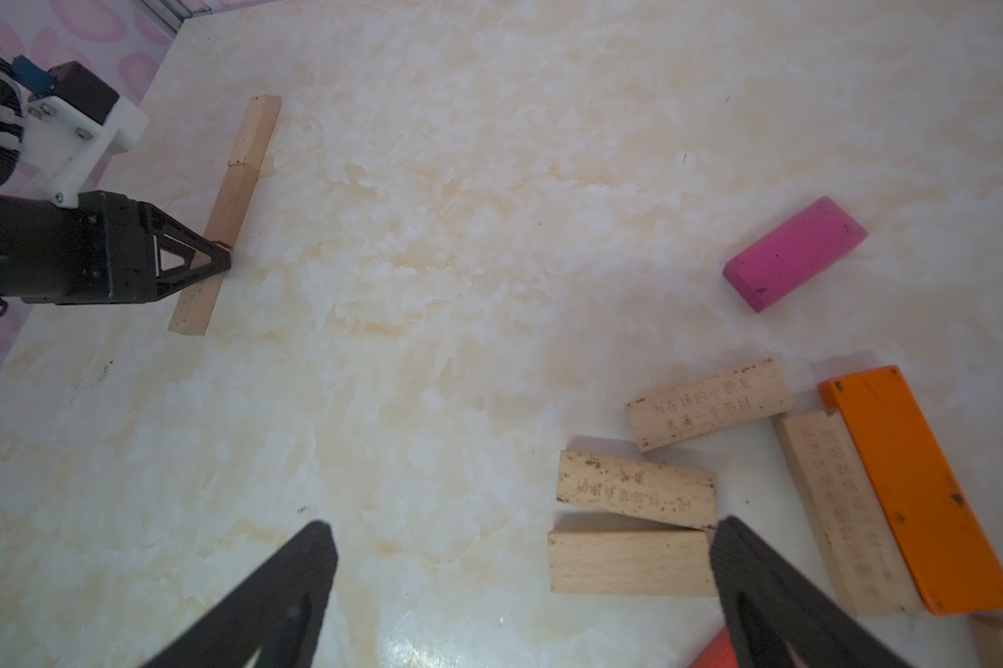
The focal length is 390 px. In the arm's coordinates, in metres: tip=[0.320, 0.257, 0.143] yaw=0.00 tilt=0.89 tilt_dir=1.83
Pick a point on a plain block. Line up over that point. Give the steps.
Plain block: at (627, 554)
Where the gripper would land: (590, 515)
Offset right in the picture ≈ 0.019 m
Offset up in the picture ≈ -0.014 m
Picture right, in the arm's axes = (cos(yaw), sin(yaw)) = (cos(0.00), sin(0.00)) = (1.000, 0.000)
Picture up, in the arm's axes = (-sin(yaw), cos(yaw)) = (0.000, 1.000)
Move = offset right · picture right + offset up · picture up = 0.019 · (1.000, 0.000) + (-0.014) · (0.000, 1.000) = (0.019, -0.014) m
Target = tip + move = (0.320, 0.257) + (0.019, -0.014) = (0.339, 0.243) m
Distance to move = √(0.019² + (-0.014)²) = 0.024 m
Lined up before moving (within 0.02 m)? 0.024 ≥ 0.02, so no
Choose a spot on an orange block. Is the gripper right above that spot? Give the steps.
Orange block: at (912, 489)
Where the gripper would land: (590, 515)
Offset right in the picture ≈ 0.137 m
Offset up in the picture ≈ 0.013 m
Picture right, in the arm's axes = (cos(yaw), sin(yaw)) = (cos(0.00), sin(0.00)) = (1.000, 0.000)
Picture up, in the arm's axes = (-sin(yaw), cos(yaw)) = (0.000, 1.000)
Move = offset right · picture right + offset up · picture up = 0.137 · (1.000, 0.000) + 0.013 · (0.000, 1.000) = (0.137, 0.013) m
Target = tip + move = (0.320, 0.257) + (0.137, 0.013) = (0.457, 0.270) m
Distance to move = √(0.137² + 0.013²) = 0.138 m
Lined up (within 0.02 m)? 0.138 ≥ 0.02, so no
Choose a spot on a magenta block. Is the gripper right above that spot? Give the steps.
Magenta block: at (794, 253)
Where the gripper would land: (590, 515)
Offset right in the picture ≈ 0.116 m
Offset up in the picture ≈ 0.119 m
Picture right, in the arm's axes = (cos(yaw), sin(yaw)) = (cos(0.00), sin(0.00)) = (1.000, 0.000)
Picture up, in the arm's axes = (-sin(yaw), cos(yaw)) = (0.000, 1.000)
Move = offset right · picture right + offset up · picture up = 0.116 · (1.000, 0.000) + 0.119 · (0.000, 1.000) = (0.116, 0.119) m
Target = tip + move = (0.320, 0.257) + (0.116, 0.119) = (0.436, 0.376) m
Distance to move = √(0.116² + 0.119²) = 0.166 m
Lined up (within 0.02 m)? 0.166 ≥ 0.02, so no
